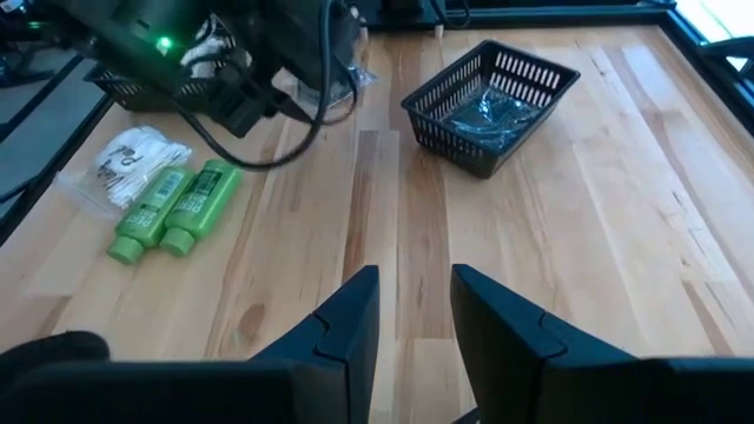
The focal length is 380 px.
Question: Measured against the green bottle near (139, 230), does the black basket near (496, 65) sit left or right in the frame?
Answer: right

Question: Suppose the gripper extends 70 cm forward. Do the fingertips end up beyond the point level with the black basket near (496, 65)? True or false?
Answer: True

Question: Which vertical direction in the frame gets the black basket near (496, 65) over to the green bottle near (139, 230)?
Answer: down

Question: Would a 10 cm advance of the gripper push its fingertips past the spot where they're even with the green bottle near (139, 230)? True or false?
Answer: False

